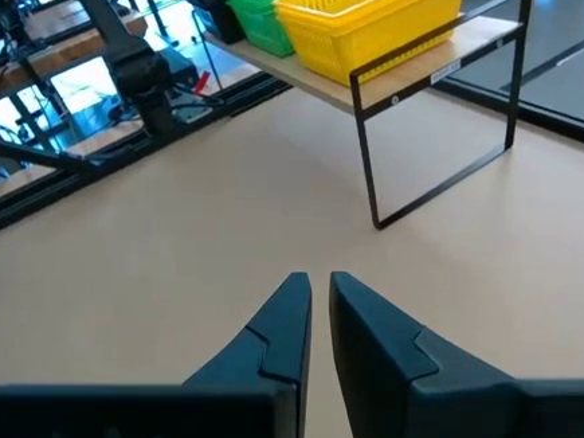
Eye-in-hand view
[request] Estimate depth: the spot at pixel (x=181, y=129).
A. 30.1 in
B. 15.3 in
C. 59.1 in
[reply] A
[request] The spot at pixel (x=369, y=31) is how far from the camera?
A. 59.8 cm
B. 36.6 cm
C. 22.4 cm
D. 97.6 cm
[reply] B
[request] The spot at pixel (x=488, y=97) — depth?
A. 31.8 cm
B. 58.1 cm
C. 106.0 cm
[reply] B
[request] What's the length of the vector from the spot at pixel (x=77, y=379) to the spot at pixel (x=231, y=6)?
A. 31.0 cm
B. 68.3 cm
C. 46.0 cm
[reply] C
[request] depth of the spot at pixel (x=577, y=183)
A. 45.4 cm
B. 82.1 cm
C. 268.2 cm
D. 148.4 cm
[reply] A
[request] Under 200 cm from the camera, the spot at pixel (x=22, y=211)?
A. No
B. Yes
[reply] B
